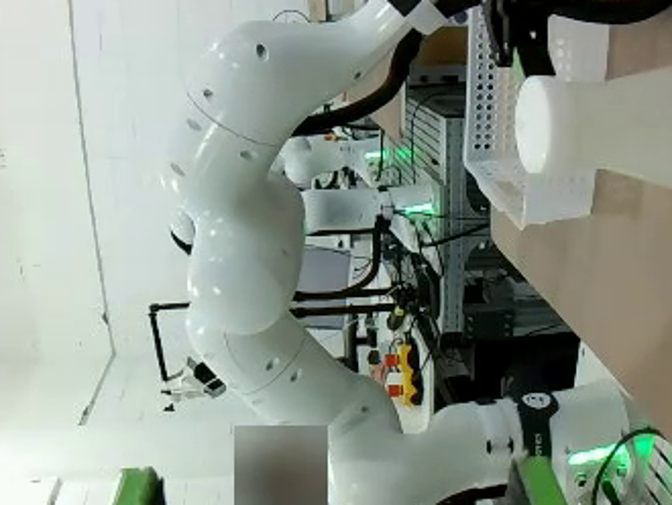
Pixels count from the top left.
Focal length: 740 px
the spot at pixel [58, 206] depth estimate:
4458 millimeters
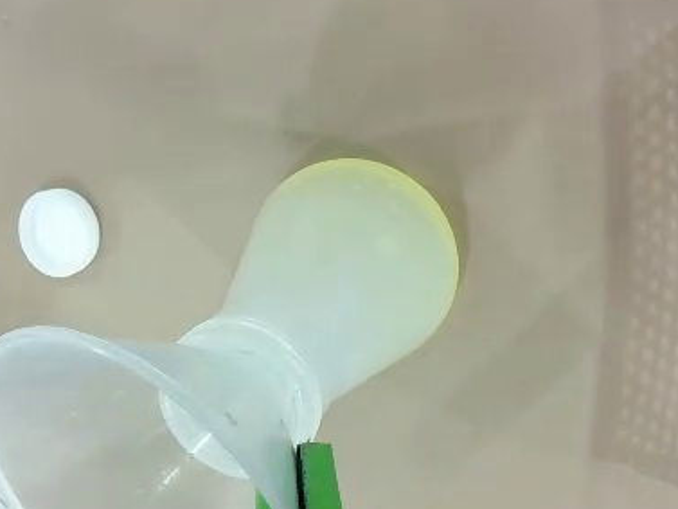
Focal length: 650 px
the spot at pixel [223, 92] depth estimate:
330 millimeters
